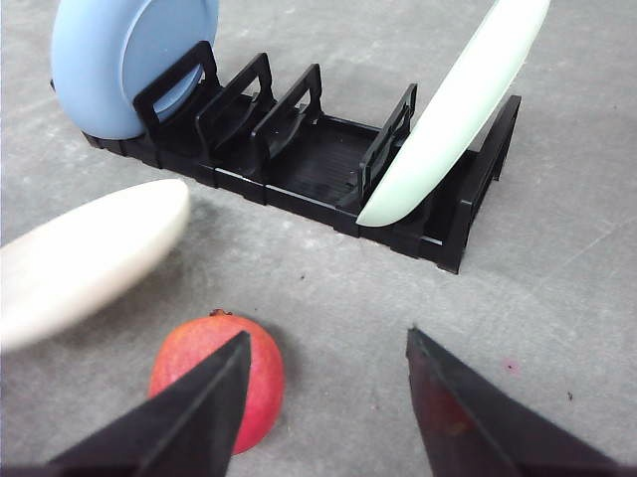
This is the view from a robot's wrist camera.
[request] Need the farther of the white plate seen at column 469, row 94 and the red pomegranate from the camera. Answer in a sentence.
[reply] In terms of distance to the camera, between the white plate seen at column 469, row 94 and the red pomegranate the larger belongs to the red pomegranate.
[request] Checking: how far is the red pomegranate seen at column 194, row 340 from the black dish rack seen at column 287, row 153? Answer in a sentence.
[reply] The black dish rack seen at column 287, row 153 lies at a distance from the red pomegranate seen at column 194, row 340 of about 0.220 metres.
